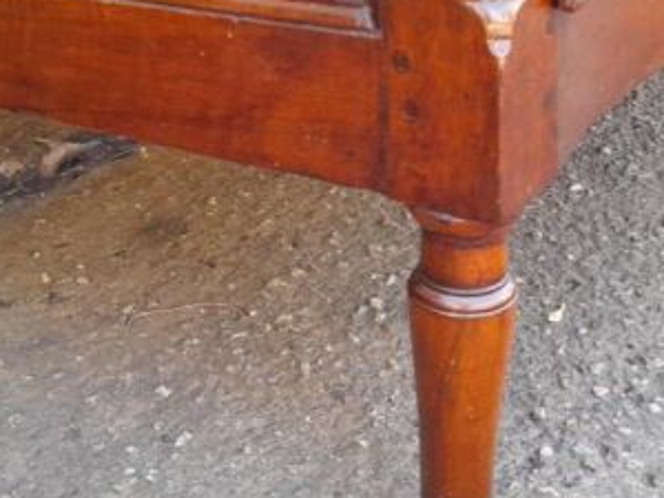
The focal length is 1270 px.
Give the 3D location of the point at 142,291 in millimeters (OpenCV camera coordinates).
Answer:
(-207, 46, 1395)

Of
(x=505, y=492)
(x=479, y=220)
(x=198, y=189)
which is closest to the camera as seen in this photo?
(x=479, y=220)

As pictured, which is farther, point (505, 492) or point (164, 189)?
point (164, 189)

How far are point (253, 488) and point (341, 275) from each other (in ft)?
1.24

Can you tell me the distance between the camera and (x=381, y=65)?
29.5 inches

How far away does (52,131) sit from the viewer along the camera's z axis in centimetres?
181

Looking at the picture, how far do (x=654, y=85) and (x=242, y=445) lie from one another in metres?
1.01

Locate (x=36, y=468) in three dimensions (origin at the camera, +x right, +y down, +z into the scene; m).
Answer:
(-0.26, 0.19, 1.12)

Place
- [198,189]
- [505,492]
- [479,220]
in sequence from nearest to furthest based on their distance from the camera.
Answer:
[479,220] < [505,492] < [198,189]

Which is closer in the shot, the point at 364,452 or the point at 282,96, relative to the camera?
the point at 282,96

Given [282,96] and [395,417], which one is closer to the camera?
[282,96]

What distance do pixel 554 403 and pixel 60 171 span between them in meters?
0.83

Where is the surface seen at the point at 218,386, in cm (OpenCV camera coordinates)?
(-11, 13, 122)

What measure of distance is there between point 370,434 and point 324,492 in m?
0.09

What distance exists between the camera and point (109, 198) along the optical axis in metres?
1.62

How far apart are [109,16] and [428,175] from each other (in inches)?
10.0

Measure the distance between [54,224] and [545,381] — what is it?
0.66 metres

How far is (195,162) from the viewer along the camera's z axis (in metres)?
1.69

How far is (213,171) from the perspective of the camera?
5.46 ft

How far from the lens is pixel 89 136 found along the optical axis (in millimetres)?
1814

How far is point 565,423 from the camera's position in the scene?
1.14 meters

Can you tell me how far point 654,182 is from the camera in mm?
1591

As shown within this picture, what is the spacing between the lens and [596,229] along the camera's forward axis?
148 centimetres
